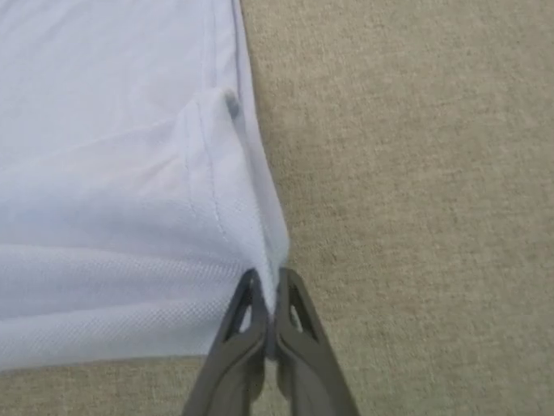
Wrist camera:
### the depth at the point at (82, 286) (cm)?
15.5 centimetres or so.

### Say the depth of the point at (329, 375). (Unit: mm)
Somewhere near 67 millimetres.

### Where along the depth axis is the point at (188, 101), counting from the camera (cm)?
Its depth is about 19.2 centimetres.

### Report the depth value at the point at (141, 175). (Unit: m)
0.168 metres from the camera.

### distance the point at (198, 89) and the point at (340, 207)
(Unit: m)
It's about 0.092 metres.

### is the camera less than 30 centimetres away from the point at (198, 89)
yep

